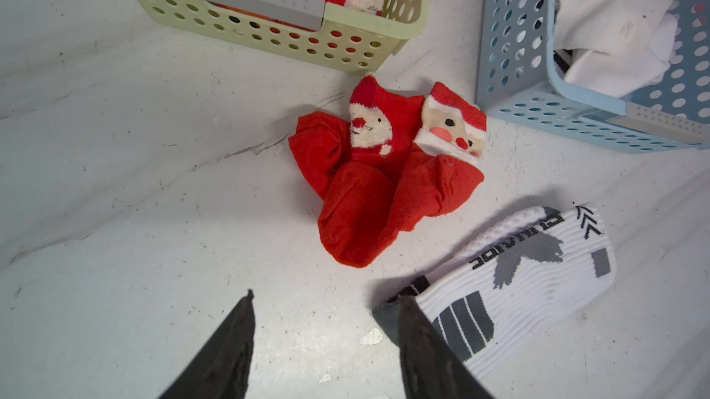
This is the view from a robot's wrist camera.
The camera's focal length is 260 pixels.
Prompt: If the picture were flipped upside down, would the white sock seen at (x=521, y=286) be below the small red Santa sock seen at (x=441, y=177)?
Response: no

Prompt: Which side should I shove the white sock seen at (x=521, y=286) from, left or right, so it slides out of the frame across the closer side edge?
Response: left

